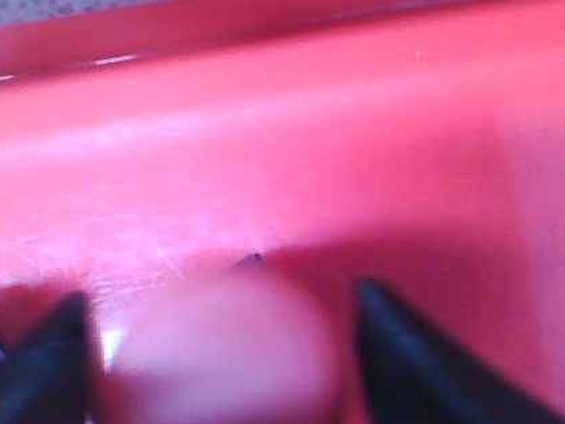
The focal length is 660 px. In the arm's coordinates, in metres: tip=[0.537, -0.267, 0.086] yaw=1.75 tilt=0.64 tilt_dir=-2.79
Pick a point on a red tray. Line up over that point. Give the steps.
Red tray: at (331, 145)
Spot straight below the gripper: (230, 336)
Offset right in the picture ≈ 0.022 m
Offset up in the picture ≈ 0.048 m
Picture right, in the arm's axes = (cos(yaw), sin(yaw)) = (cos(1.75), sin(1.75)) = (-0.178, 0.984)
Picture up, in the arm's axes = (-sin(yaw), cos(yaw)) = (-0.984, -0.178)
Move = offset right × picture right + offset up × picture up = 0.022 × (-0.178, 0.984) + 0.048 × (-0.984, -0.178) = (-0.051, 0.013) m
New position = tip + move = (0.537, -0.267) + (-0.051, 0.013) = (0.486, -0.254) m
Length of the move = √((-0.051)² + 0.013²) = 0.053 m
Already lined up (within 0.02 m)? 0.053 ≥ 0.02, so no
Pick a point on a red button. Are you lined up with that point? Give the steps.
Red button: at (220, 378)
Spot straight below the gripper: (230, 336)
Offset right in the picture ≈ 0.002 m
Offset up in the picture ≈ -0.005 m
Picture right, in the arm's axes = (cos(yaw), sin(yaw)) = (cos(1.75), sin(1.75)) = (-0.178, 0.984)
Picture up, in the arm's axes = (-sin(yaw), cos(yaw)) = (-0.984, -0.178)
Move = offset right × picture right + offset up × picture up = 0.002 × (-0.178, 0.984) + (-0.005) × (-0.984, -0.178) = (0.005, 0.003) m
New position = tip + move = (0.537, -0.267) + (0.005, 0.003) = (0.542, -0.264) m
Length of the move = √(0.005² + 0.003²) = 0.006 m
Lined up (within 0.02 m)? 0.006 < 0.02, so yes
